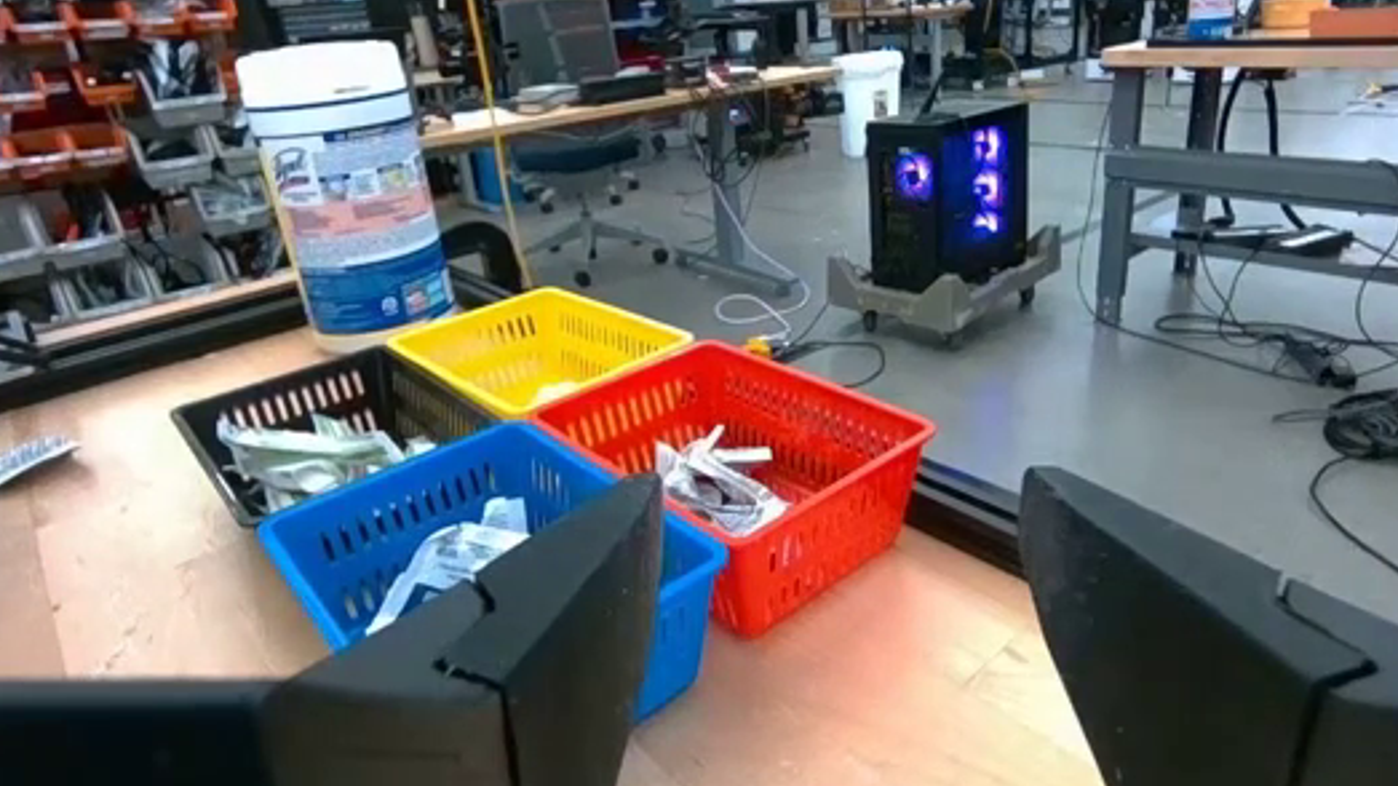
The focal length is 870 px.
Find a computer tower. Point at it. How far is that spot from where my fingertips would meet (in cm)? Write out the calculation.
Where the fingertips would meet: at (836, 504), depth ≈ 10.9 cm
Computer tower: at (950, 161), depth ≈ 270.8 cm
Forward = object depth − fingertip depth = 270.8 − 10.9 = 259.9 cm
Right of the fingertips ≈ 61.0 cm
Down from the fingertips ≈ -63.3 cm
Straight-line distance = √(forward² + right² + down²) = √(259.9² + 61.0² + (-63.3)²) = 274.4 cm
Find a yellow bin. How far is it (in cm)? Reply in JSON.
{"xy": [522, 351], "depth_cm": 56.8}
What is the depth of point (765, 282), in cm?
346.8
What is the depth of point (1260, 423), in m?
2.148
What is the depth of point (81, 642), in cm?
36.3
